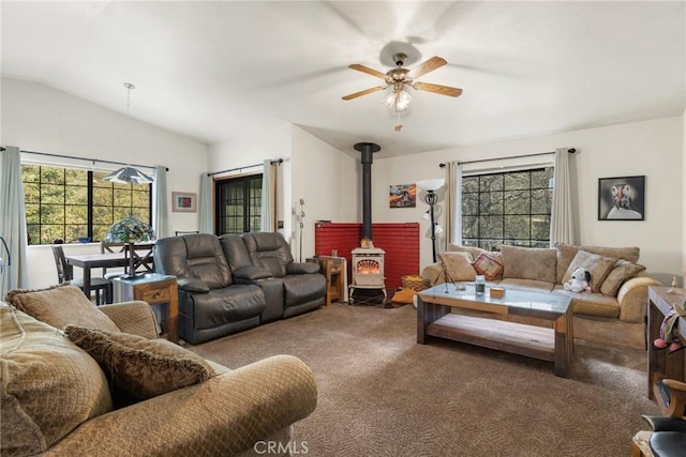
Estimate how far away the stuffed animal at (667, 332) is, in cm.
157.9
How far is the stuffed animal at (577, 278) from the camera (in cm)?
347.7
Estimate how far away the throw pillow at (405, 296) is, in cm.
459.0
